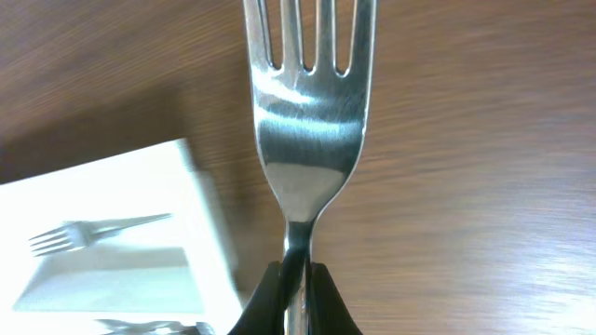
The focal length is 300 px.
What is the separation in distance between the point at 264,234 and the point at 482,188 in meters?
0.146

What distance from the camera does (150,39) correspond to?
0.216 meters

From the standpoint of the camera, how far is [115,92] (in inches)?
9.37

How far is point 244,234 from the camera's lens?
0.760 feet

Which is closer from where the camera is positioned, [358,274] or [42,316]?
[358,274]

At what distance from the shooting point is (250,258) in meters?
0.235

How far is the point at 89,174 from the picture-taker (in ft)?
0.674

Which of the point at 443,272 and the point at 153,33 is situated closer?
the point at 443,272

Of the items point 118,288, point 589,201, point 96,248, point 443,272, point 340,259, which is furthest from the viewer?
point 96,248

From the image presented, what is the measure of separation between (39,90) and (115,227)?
138 mm

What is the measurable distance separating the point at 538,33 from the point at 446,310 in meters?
0.167

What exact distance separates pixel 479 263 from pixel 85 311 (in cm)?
29.7

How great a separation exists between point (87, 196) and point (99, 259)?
6.2 centimetres

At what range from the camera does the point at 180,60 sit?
0.695ft

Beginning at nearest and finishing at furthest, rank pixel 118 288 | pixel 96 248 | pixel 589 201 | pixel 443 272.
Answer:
1. pixel 589 201
2. pixel 443 272
3. pixel 118 288
4. pixel 96 248

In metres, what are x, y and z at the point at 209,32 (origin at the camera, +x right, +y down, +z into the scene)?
(-0.057, -0.089, 0.200)

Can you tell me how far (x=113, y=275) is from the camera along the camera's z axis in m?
0.270

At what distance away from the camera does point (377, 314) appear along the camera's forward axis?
21.2cm

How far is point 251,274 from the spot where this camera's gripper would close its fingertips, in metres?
0.157

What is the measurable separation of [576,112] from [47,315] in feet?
1.338

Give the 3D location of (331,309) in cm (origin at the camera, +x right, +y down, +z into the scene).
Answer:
(0.8, 3.0, 6.4)

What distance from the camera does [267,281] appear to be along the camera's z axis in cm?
7.7

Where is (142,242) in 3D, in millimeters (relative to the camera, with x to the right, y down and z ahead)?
(-135, 67, 266)

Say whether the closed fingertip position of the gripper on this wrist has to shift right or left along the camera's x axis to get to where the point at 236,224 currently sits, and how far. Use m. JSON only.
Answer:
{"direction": "left", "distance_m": 0.045}

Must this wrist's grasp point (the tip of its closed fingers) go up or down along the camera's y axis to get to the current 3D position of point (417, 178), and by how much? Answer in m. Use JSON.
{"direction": "up", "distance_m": 0.028}

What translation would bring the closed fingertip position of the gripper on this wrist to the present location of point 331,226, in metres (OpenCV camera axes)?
(0.025, 0.006, 0.111)

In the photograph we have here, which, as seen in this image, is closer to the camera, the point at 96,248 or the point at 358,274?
the point at 358,274
